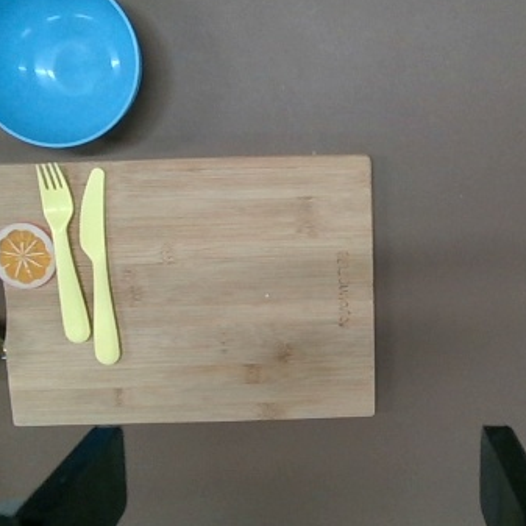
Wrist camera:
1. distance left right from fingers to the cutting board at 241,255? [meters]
left: 0.079 meters
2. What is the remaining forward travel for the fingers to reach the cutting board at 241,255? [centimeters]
36.7 centimeters
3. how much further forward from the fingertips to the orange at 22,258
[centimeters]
35.8 centimeters
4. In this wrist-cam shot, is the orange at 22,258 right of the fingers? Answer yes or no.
no
